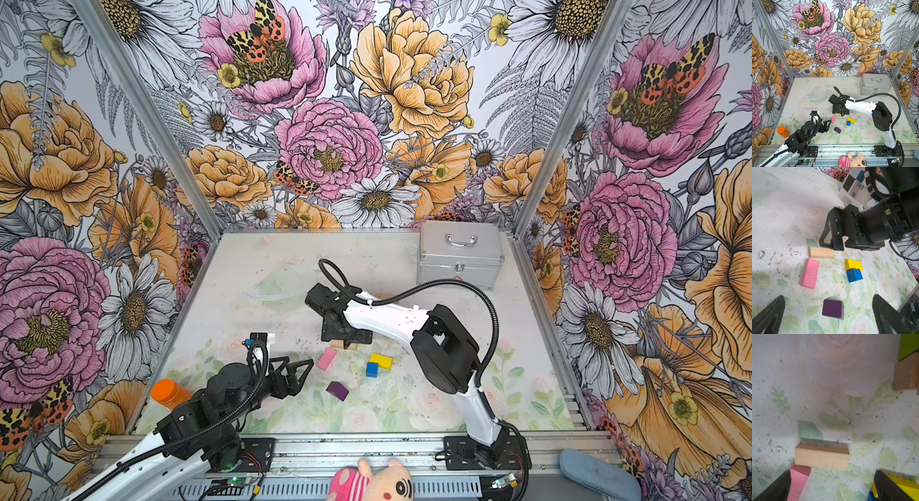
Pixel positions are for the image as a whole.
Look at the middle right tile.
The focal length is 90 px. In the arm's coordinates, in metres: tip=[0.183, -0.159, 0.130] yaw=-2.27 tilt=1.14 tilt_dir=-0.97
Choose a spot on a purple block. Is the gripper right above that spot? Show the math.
Purple block: pixel (832, 309)
Going straight down, the gripper lands at: (795, 309)
Gap right in the picture ~ 0.073 m
Gap up in the picture ~ 0.000 m
Picture right, in the arm's axes = (cos(yaw), sin(yaw)) = (cos(-2.27), sin(-2.27)) = (-0.644, -0.765)
Picture up, in the arm's axes = (-sin(yaw), cos(yaw)) = (0.765, -0.644)
Move = gap right * picture right + gap up * picture up = 0.073 * (-0.644, -0.765) + 0.000 * (0.765, -0.644) = (-0.047, -0.056) m
Goal = tip + move = (0.183, -0.159) + (-0.047, -0.056) = (0.136, -0.215) m
Distance to move = sqrt((-0.047)**2 + (-0.056)**2) = 0.073 m
Lined up (within 0.02 m)? 0.073 >= 0.02, so no
